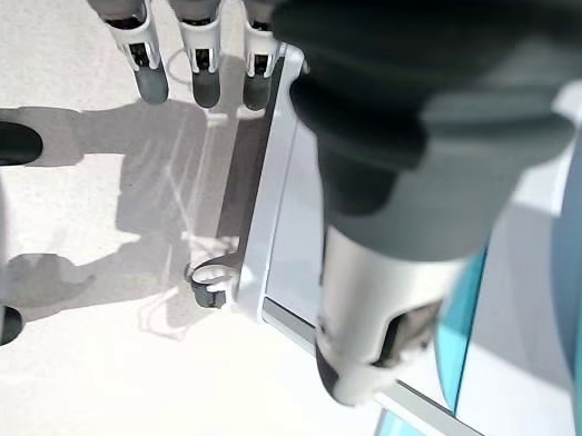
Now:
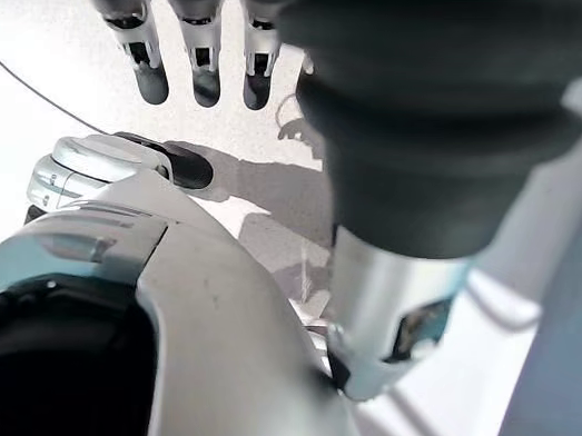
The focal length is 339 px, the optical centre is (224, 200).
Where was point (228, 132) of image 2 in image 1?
[41, 90]
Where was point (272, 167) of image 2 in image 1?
[107, 119]
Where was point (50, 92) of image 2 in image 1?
out of view
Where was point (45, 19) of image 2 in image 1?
out of view
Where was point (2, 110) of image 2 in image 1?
out of view
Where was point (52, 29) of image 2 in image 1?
out of view
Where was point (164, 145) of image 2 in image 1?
out of view
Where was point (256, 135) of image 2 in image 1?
[76, 87]
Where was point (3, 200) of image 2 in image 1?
out of view
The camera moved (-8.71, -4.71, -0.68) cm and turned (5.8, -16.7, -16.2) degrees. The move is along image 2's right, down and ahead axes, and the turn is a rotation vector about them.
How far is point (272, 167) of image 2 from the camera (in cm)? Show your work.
In image 1: (107, 119)
Lens distortion: small
Corrected for the turn = (107, 119) rotated by (-5.8, 16.7, 16.2) degrees = (231, 143)
Disparity in x = 231 − 272 = -41 px
Pixels from centre = 231 − 224 = 7 px
Depth = (focal length × move right − pixels from centre × move ahead) / disparity = (339 × (-8.71) − 7 × (-0.68)) / (-41) = (-2952.69 − (-4.76)) / (-41) = -2947.93 / (-41) = 71.9 cm
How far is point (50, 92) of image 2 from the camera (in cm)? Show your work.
In image 1: out of view, so can't triangulate
Depth by eye ≈ 61.5 cm
